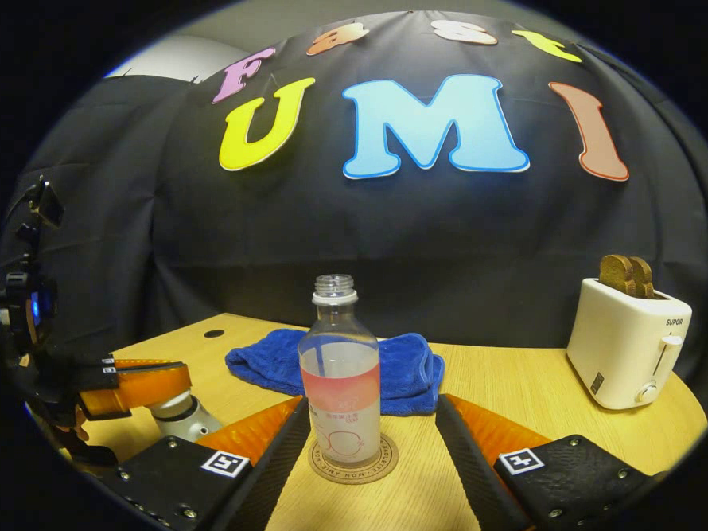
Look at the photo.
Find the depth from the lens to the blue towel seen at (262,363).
Maybe 37.6 cm.
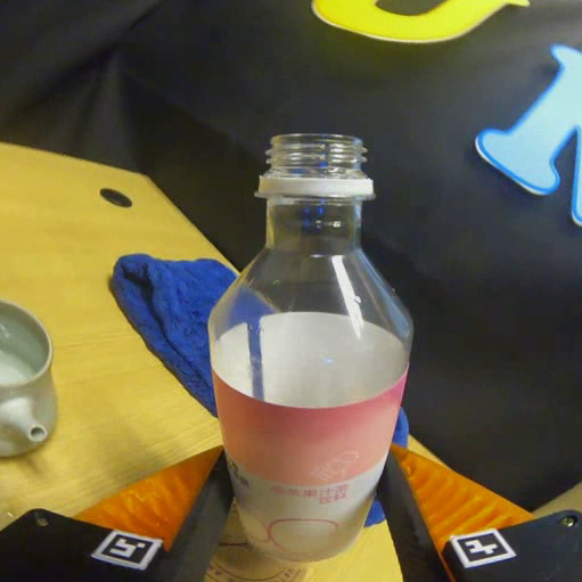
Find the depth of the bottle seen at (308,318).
Maybe 8.8 cm.
